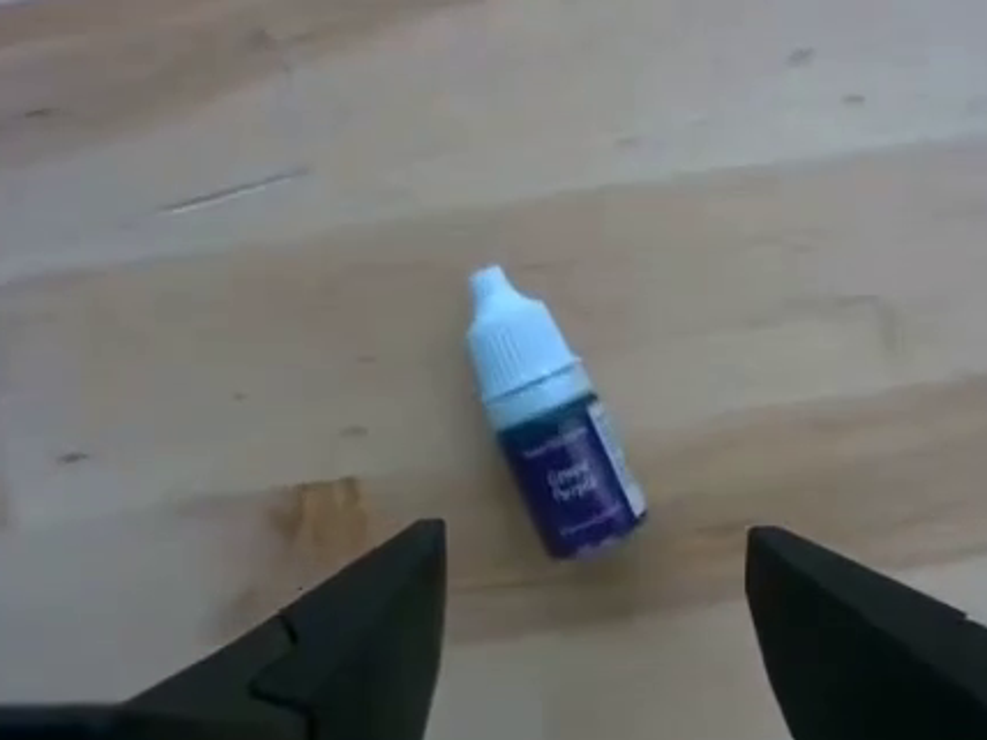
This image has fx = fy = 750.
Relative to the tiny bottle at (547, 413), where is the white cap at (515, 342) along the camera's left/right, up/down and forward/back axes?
Left 5 mm, up 11 mm and forward 1 mm.
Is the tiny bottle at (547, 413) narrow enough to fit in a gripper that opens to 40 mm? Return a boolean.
True
